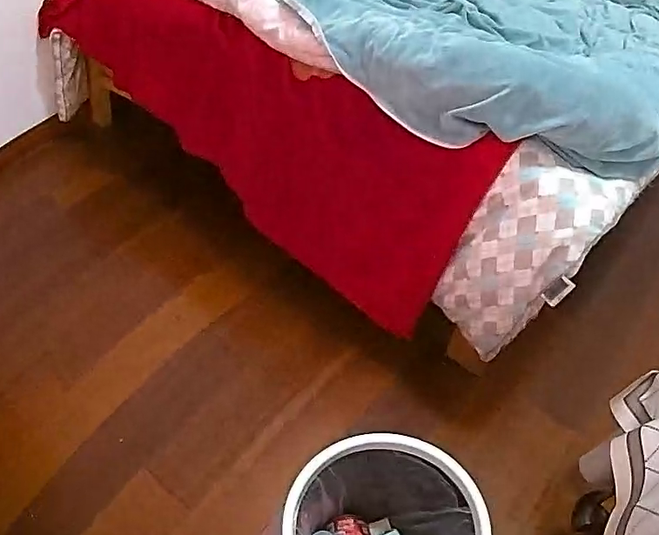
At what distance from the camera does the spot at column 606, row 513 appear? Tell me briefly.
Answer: 772 mm.
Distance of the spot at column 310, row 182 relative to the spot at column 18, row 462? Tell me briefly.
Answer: Around 740 mm.
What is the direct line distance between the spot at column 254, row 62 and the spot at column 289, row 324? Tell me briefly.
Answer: My estimate is 524 mm.
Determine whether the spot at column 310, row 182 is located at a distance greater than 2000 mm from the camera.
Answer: no
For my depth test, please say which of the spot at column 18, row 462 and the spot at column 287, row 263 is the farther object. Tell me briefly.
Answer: That's the spot at column 287, row 263.
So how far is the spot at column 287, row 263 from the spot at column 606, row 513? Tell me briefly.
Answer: Somewhere around 845 mm.
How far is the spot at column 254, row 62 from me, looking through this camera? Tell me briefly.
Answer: 946 mm from the camera.
